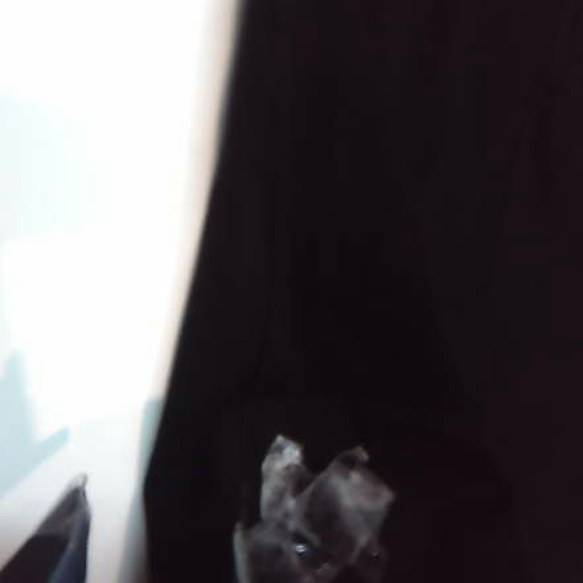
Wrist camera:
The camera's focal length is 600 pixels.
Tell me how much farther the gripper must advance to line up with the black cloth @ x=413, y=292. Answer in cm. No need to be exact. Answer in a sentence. The gripper's remaining advance to be level with the black cloth @ x=413, y=292 is 9 cm.
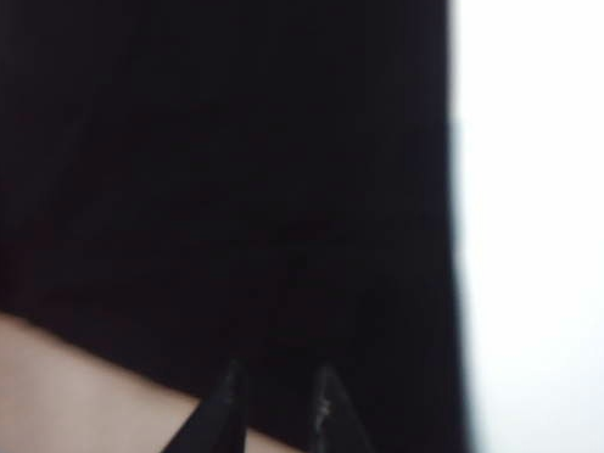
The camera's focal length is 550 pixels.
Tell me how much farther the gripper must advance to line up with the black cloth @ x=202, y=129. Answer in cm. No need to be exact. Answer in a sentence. The gripper's remaining advance to be level with the black cloth @ x=202, y=129 is 18 cm.
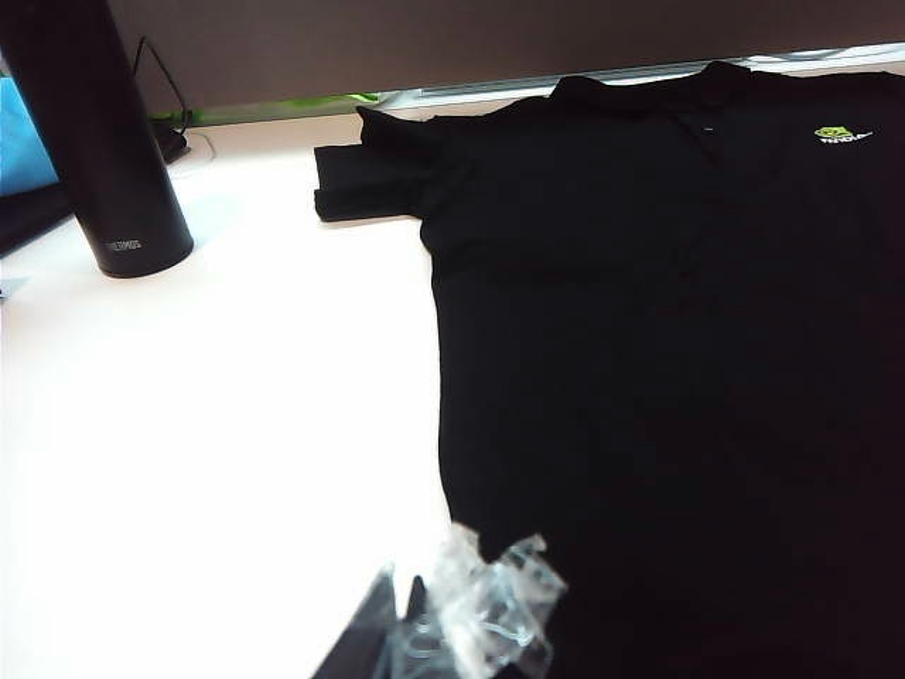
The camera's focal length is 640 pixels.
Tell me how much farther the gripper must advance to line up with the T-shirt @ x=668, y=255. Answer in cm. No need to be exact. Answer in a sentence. The gripper's remaining advance to be level with the T-shirt @ x=668, y=255 is 30 cm.
